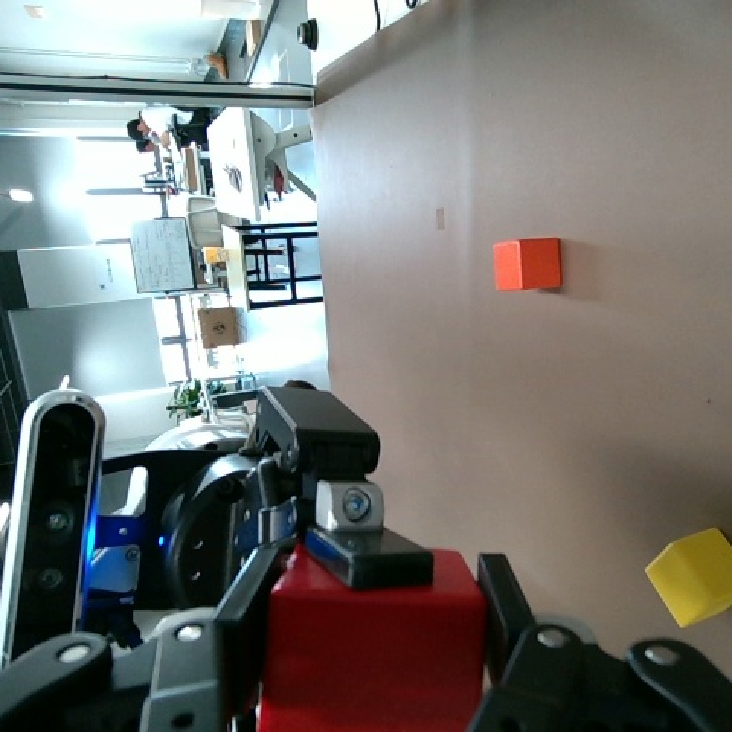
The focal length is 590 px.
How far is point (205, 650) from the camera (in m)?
0.11
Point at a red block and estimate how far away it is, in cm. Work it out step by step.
Location: (365, 659)
Edges: (267, 638), (482, 645)
Apparent size = sqrt((482 - 267)**2 + (645 - 638)**2) = 215 px
Actual size ~ 5.0 cm
Depth = focal length * actual size / apparent size = 590 * 5.0 / 215 = 13.7 cm
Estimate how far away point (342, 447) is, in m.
0.22
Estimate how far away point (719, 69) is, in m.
0.40
